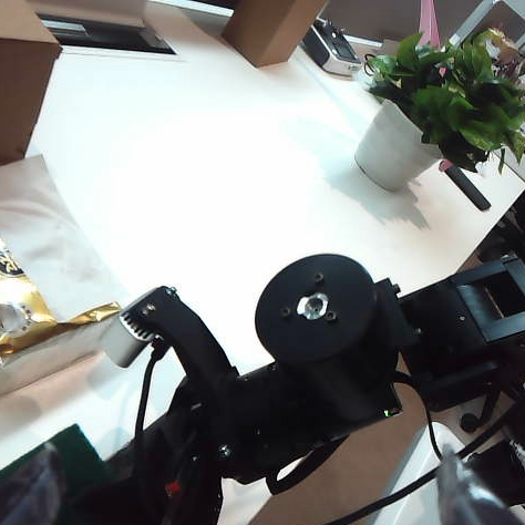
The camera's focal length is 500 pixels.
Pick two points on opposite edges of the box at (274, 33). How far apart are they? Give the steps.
Actual span ≈ 17.4 cm
Edges: (223, 33), (305, 33)
Apparent span = 305 − 223 = 82 px
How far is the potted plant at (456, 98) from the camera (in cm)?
81.4
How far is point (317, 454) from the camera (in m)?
0.304
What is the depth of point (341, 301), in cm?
23.8
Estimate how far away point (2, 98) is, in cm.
32.5
